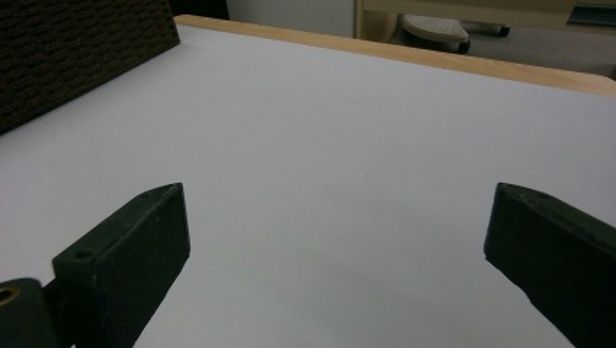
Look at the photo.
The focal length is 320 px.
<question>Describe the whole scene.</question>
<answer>Two dark gripper fingers reach in from the lower left and lower right over a pale, mostly bare surface with a light wood edge. A dark brown woven item sits at the upper left. Beyond the far edge, part of a wheeled base and some furniture can be seen on the floor.</answer>
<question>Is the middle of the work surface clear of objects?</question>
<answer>Yes, it's clear.</answer>
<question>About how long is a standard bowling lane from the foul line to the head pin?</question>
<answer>It is about 60 feet, or roughly 18 metres, long.</answer>
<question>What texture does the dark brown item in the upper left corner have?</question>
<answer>It has a woven texture, like wicker.</answer>
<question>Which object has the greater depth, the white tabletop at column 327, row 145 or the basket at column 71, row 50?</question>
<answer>It would be the basket.</answer>
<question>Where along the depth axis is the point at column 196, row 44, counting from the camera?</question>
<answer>Approximately 20.6 inches.</answer>
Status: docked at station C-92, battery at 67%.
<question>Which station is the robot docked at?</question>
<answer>Station C-92.</answer>
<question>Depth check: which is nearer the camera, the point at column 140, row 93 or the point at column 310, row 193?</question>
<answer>Should be the point at column 310, row 193.</answer>
